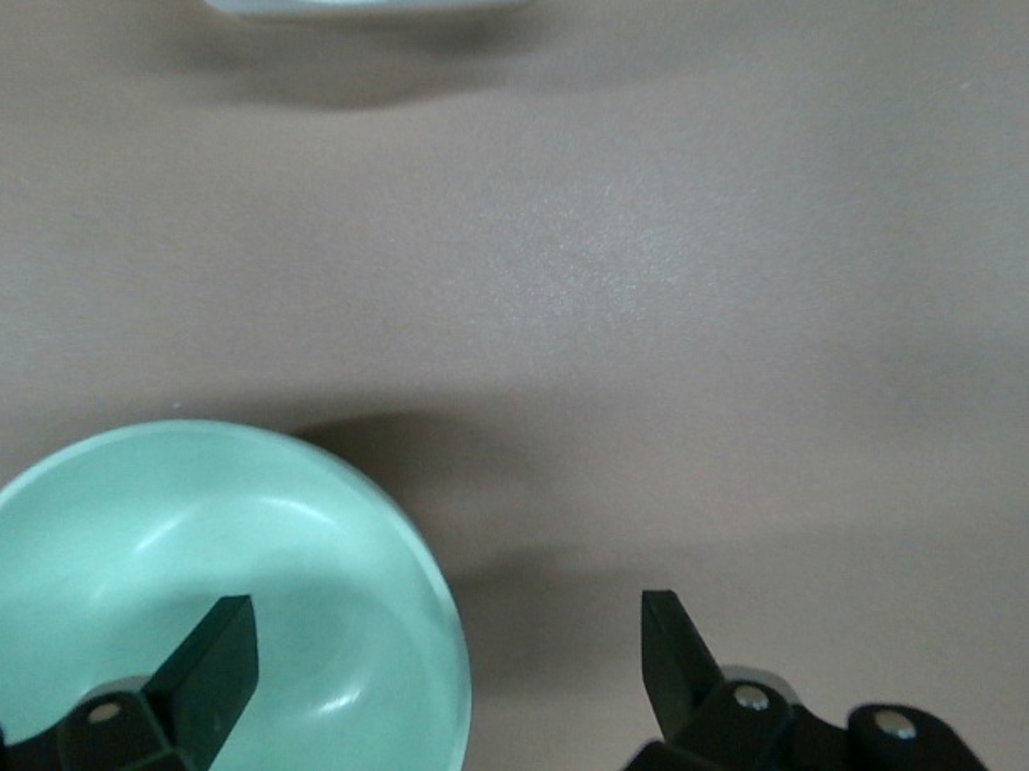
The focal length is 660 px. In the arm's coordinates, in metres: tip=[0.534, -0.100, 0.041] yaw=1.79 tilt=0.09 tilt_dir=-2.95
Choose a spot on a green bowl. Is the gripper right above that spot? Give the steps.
Green bowl: pixel (85, 572)
Spot straight below the gripper: (452, 588)
Gap right in the picture ~ -0.110 m
Gap up in the picture ~ 0.000 m
Picture right, in the arm's axes = (cos(yaw), sin(yaw)) = (cos(1.79), sin(1.79)) = (-0.217, 0.976)
Picture up, in the arm's axes = (-sin(yaw), cos(yaw)) = (-0.976, -0.217)
Move = gap right * picture right + gap up * picture up = -0.110 * (-0.217, 0.976) + 0.000 * (-0.976, -0.217) = (0.024, -0.107) m
Goal = tip + move = (0.534, -0.100) + (0.024, -0.107) = (0.558, -0.207) m
Distance to move = sqrt(0.024**2 + (-0.107)**2) = 0.110 m
Lined up (within 0.02 m)? 0.110 >= 0.02, so no
